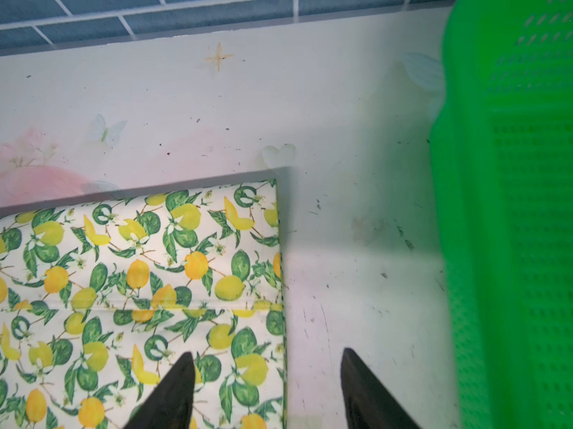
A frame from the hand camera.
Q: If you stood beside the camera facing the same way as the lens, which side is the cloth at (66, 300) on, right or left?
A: left
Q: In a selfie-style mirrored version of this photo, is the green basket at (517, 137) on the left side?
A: yes
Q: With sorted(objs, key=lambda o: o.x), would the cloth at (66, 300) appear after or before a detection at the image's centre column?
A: before
